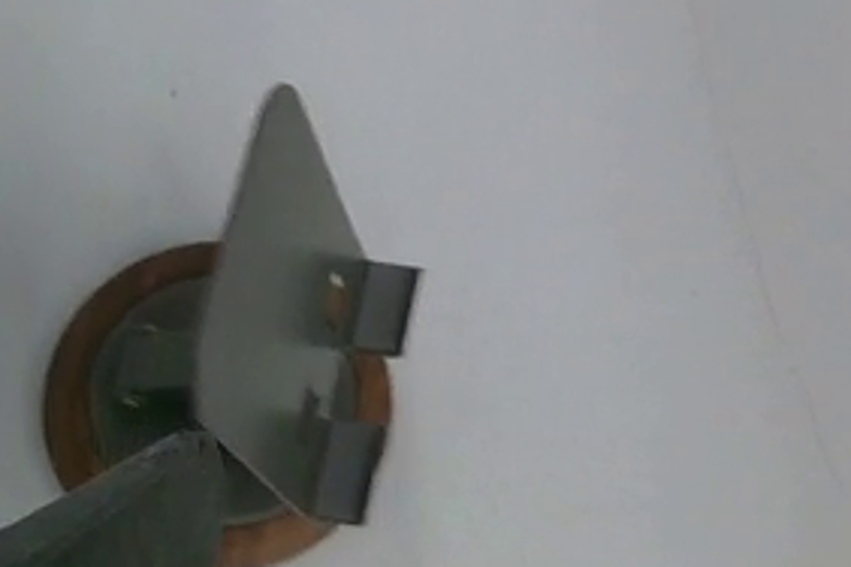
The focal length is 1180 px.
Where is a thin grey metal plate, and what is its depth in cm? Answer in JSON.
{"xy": [294, 257], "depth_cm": 24.2}
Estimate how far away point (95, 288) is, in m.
0.330
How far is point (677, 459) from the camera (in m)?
0.372
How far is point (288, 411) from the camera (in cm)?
25.4
